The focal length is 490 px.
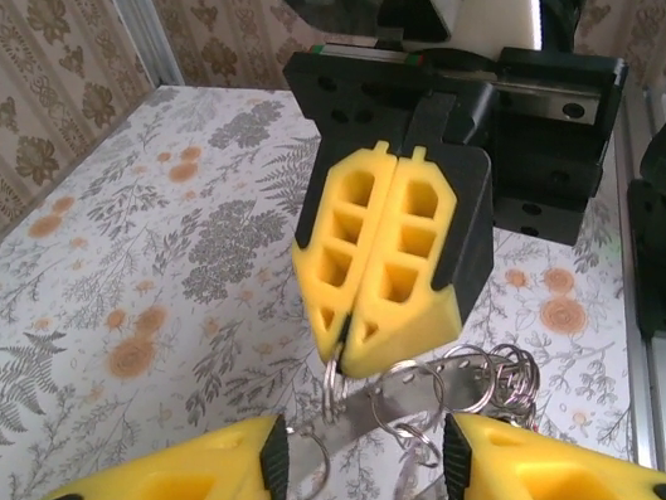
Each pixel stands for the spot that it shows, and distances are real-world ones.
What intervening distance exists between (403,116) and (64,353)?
46.5 centimetres

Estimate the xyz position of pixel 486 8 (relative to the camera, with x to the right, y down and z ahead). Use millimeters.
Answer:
(42, -65, 131)

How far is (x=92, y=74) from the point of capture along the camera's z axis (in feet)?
2.534

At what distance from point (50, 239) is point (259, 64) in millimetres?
431

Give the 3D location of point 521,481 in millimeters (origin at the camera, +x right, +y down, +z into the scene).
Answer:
(27, 33, 68)

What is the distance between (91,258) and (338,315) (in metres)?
0.519

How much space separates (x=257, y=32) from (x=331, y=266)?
2.411 ft

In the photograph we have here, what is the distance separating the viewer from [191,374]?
0.447 meters

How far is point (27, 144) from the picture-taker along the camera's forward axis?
68.6 cm

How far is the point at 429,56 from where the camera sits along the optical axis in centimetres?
15.0

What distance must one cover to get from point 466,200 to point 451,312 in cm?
3.1

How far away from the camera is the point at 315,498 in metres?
0.356

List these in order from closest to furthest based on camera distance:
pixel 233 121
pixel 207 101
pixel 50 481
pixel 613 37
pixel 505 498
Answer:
pixel 505 498, pixel 50 481, pixel 613 37, pixel 233 121, pixel 207 101

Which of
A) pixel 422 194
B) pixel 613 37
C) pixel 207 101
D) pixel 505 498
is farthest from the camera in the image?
pixel 207 101

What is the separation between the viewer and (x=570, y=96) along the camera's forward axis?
0.132 m

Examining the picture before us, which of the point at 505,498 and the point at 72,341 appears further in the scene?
the point at 72,341

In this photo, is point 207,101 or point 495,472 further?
point 207,101

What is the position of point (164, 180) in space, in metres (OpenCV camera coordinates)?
(-0.222, -0.091, 0.659)

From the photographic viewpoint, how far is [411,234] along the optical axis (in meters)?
0.136

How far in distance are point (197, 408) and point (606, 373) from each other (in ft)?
1.121

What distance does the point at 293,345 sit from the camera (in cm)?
45.1

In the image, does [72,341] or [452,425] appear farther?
[72,341]

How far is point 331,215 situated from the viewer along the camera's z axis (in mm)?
144
